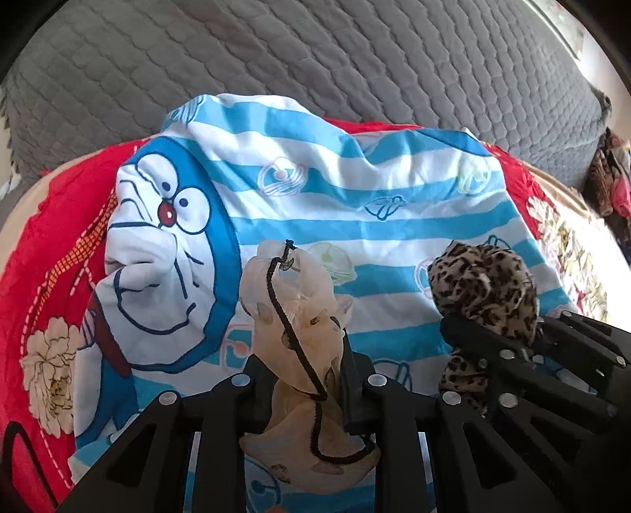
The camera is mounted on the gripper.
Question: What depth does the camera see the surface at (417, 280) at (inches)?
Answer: 6.3 in

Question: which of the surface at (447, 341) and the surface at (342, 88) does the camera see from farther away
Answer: The surface at (342, 88)

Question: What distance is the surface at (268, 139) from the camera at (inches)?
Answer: 5.5 in

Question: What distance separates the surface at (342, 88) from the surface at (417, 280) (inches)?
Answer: 13.6 in

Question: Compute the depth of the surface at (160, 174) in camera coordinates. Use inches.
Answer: 5.0 in

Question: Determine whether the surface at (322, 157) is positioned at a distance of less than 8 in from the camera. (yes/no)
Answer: Yes

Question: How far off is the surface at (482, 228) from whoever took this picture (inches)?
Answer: 6.8 in

